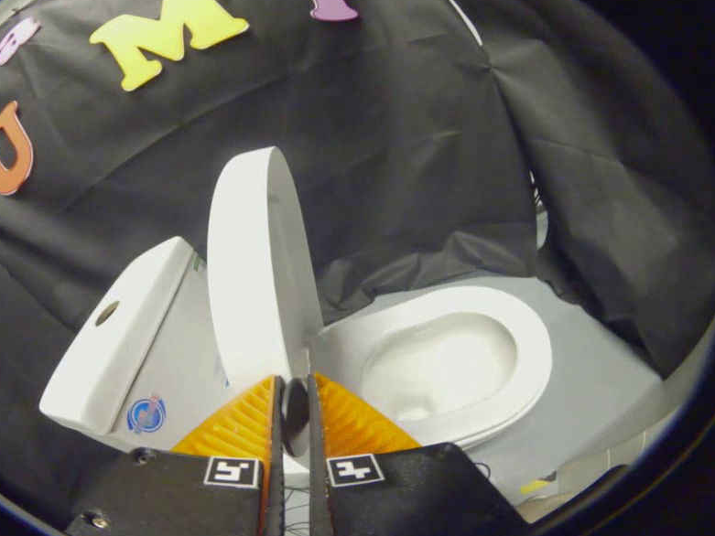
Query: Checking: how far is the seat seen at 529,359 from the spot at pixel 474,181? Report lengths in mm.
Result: 805 mm.
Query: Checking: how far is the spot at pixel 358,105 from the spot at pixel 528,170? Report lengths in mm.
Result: 653 mm.
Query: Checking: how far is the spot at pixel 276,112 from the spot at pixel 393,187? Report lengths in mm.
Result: 487 mm.
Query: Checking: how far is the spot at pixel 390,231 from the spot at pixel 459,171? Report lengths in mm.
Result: 373 mm.
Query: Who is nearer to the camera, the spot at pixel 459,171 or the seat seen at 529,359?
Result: The seat seen at 529,359.
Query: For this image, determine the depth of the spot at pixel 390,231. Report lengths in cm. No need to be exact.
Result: 110 cm.
